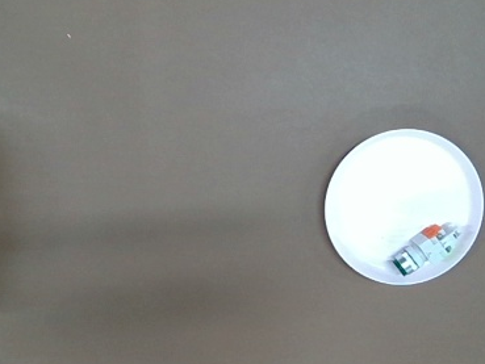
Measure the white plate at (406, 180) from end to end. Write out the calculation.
Physical span: about 18.5 cm
Endpoints: (325, 206), (483, 206)
Apparent span = 483 - 325 = 158 px
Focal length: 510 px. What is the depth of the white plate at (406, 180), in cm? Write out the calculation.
Depth = focal length * physical span / apparent span = 510 * 18.5 / 158 = 59.7 cm
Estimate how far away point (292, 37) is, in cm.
58.7
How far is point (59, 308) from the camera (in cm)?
65.4
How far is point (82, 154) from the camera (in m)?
0.621
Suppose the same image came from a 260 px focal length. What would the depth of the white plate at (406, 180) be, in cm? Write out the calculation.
Depth = focal length * physical span / apparent span = 260 * 18.5 / 158 = 30.4 cm
